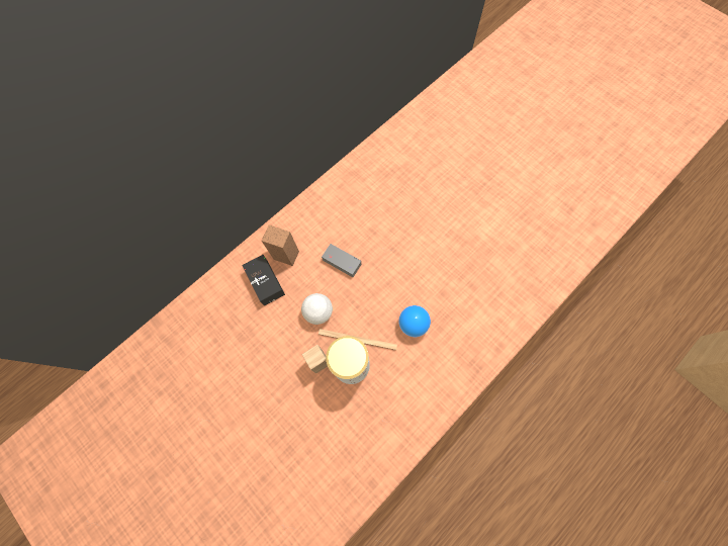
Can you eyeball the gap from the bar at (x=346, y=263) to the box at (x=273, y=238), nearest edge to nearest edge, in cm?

5.1

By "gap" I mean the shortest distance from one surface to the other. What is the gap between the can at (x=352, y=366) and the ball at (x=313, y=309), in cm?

5.6

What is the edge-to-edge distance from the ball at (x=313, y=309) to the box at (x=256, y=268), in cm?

4.7

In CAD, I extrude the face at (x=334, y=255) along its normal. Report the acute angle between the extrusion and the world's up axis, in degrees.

1

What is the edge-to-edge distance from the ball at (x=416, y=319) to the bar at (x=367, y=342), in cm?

2.6

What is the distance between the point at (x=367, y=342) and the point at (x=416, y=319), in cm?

10.4

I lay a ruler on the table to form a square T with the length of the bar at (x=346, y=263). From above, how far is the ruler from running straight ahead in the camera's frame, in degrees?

31

